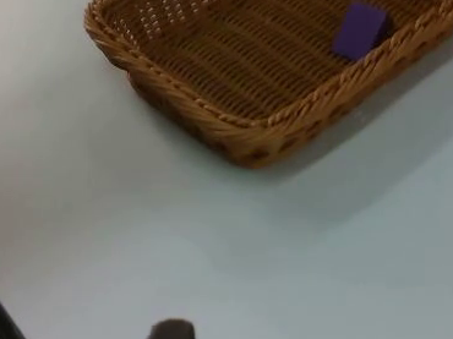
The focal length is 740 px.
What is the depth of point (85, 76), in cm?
57.7
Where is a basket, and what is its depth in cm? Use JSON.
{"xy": [203, 108], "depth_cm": 46.4}
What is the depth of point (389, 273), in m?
0.451
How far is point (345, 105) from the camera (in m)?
0.528
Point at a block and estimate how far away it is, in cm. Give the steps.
Pixel: (361, 29)
Edges: (351, 60), (375, 7)
Span in pixels = sqrt((375 - 351)**2 + (60 - 7)**2) = 58 px
Actual span ~ 4.3 cm
Distance from the camera = focal length * actual span / span in pixels = 740 * 4.3 / 58 = 54.9 cm
